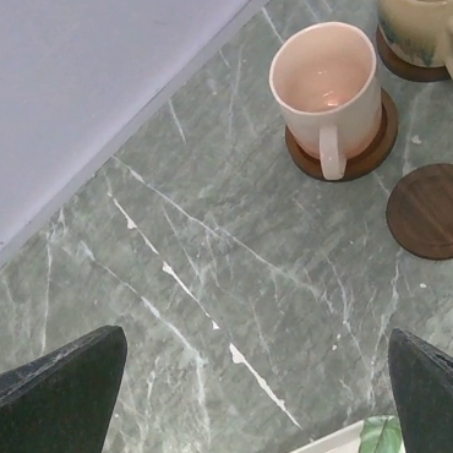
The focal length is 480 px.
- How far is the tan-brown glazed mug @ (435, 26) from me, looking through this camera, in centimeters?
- 38.3 cm
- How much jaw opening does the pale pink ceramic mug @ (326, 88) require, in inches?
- 3.1 in
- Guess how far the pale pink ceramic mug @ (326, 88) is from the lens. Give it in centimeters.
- 45.1 cm
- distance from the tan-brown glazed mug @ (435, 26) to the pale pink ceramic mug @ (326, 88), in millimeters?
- 108 mm
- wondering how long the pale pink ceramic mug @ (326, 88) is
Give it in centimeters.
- 11.3 cm
